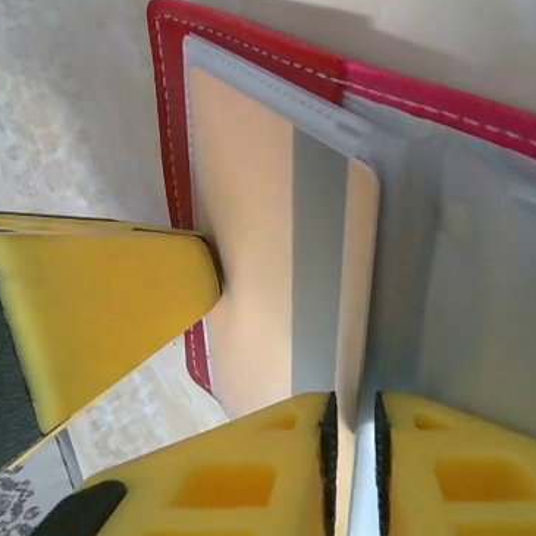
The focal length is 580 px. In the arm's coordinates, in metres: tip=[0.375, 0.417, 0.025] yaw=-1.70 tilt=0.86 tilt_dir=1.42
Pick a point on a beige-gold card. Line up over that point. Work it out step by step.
Beige-gold card: pixel (244, 197)
Where the gripper would land: (380, 405)
Offset right in the image ≈ -0.039 m
Offset up in the image ≈ 0.025 m
Image right, in the arm's axes = (cos(yaw), sin(yaw)) = (cos(-1.70), sin(-1.70)) = (-0.129, -0.992)
Image up, in the arm's axes = (-sin(yaw), cos(yaw)) = (0.992, -0.129)
Move = offset right * image right + offset up * image up = -0.039 * (-0.129, -0.992) + 0.025 * (0.992, -0.129) = (0.030, 0.035) m
New position = tip + move = (0.375, 0.417) + (0.030, 0.035) = (0.405, 0.452) m
Length of the move = sqrt(0.030^2 + 0.035^2) = 0.046 m
Already lined up (within 0.02 m)? 0.046 >= 0.02, so no
